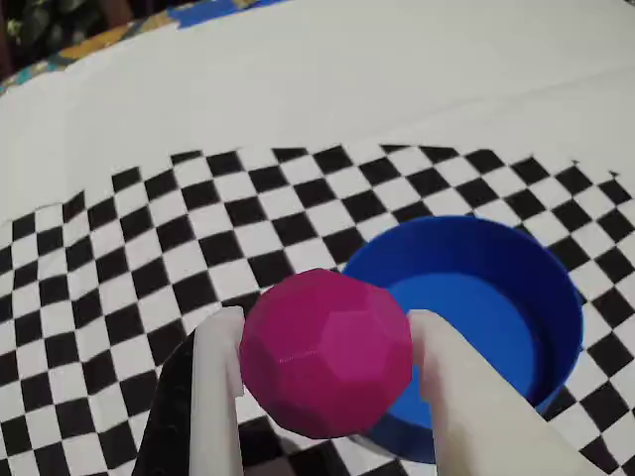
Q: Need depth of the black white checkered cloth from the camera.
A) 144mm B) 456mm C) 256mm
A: C
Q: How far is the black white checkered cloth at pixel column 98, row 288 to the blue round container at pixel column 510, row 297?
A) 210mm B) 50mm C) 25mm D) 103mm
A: A
